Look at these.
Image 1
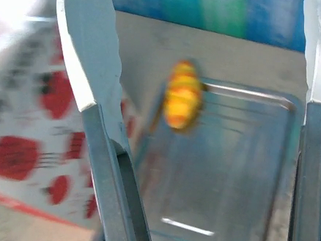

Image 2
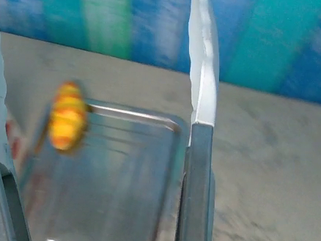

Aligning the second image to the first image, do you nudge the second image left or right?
right

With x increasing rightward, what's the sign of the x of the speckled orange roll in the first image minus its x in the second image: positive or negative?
positive

